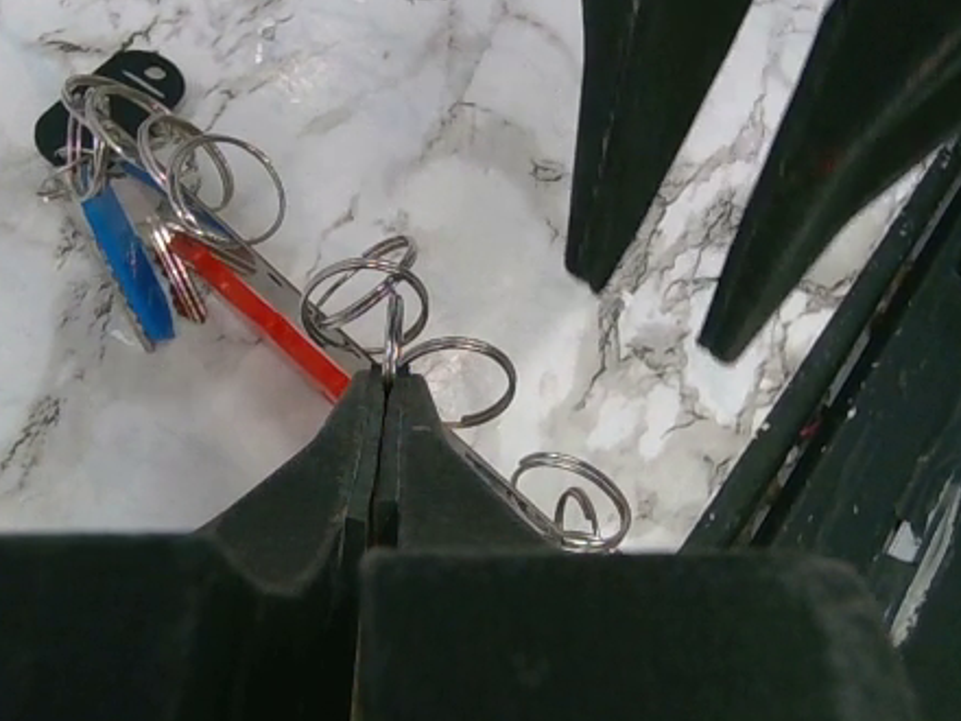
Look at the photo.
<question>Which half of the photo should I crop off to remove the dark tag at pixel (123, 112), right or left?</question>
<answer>Left</answer>
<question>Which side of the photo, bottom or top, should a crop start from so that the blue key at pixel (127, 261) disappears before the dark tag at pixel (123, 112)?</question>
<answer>Bottom</answer>
